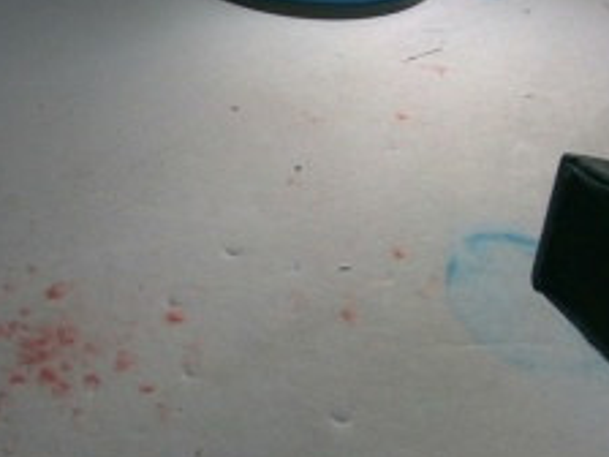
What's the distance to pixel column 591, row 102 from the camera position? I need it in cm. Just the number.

25.9

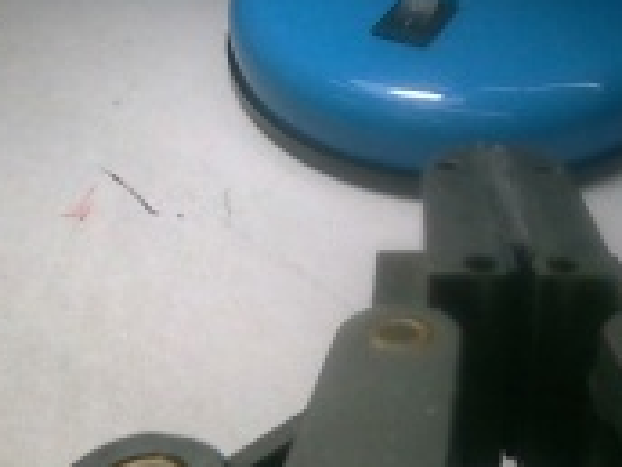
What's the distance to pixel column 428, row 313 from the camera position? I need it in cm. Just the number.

7.5

